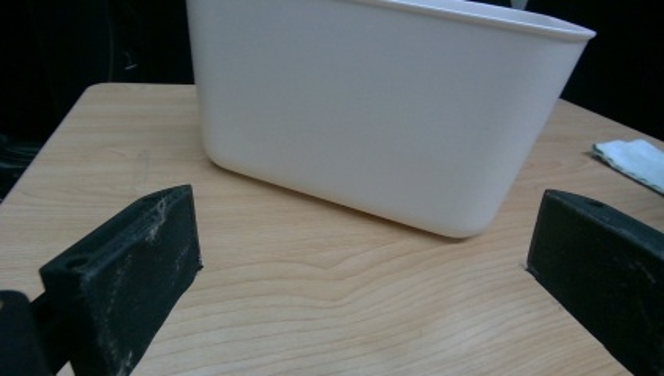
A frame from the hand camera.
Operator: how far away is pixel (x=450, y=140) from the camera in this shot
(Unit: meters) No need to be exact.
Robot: approx. 0.21 m
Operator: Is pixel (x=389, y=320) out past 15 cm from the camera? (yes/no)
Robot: yes
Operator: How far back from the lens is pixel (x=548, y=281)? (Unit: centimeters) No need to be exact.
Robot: approx. 8 cm
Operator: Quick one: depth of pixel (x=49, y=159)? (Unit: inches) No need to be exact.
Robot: approx. 11 in
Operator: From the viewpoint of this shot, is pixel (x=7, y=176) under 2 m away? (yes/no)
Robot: yes
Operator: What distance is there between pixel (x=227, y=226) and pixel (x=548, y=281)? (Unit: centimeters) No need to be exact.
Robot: approx. 20 cm
